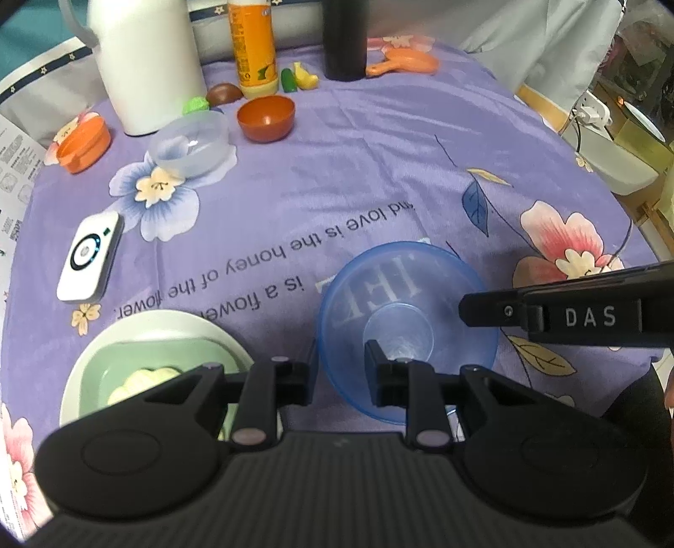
Depth reading at pixel column 383, row 181, in centimetres? Answer: 29.2 cm
the translucent blue bowl @ column 406, row 324 vs the white jug @ column 147, row 63, which is further away Answer: The white jug
Can you tell how much farther the camera is from the orange cup @ column 84, row 145 than from the white plate @ column 110, row 337, in centimetres? Answer: 10.5 cm
